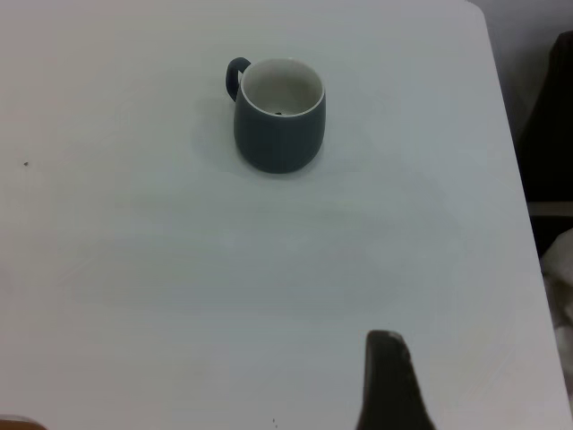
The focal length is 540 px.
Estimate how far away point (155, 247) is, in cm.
50.6
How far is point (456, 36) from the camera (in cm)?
67.2
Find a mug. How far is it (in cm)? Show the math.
Position in the image: (279, 93)
Opposite edges: (275, 58), (275, 172)
Size in pixels = 172 - 58 = 114 px
Physical size ≈ 10.9 cm
Distance from the camera = focal length × physical size / size in pixels = 540 × 10.9 / 114 = 51.6 cm
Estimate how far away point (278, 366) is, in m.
0.463
